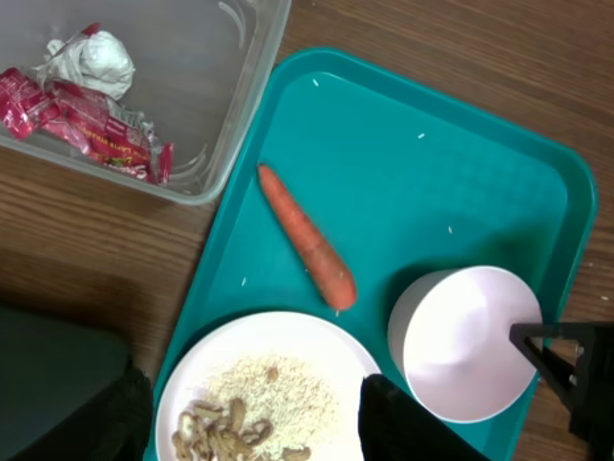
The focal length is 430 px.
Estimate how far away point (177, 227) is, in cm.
34.1
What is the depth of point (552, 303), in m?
0.366
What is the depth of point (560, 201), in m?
0.375
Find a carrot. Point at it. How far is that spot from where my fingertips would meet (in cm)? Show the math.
Where the fingertips would meet: pixel (253, 390), depth ≈ 9.5 cm
Carrot: pixel (330, 275), depth ≈ 33.0 cm
Ahead = object depth − fingertip depth = 33.0 − 9.5 = 23.5 cm
Right of the fingertips ≈ 5.7 cm
Down from the fingertips ≈ -0.6 cm
Total distance = √(ahead² + right² + down²) = √(23.5² + 5.7² + (-0.6)²) = 24.2 cm
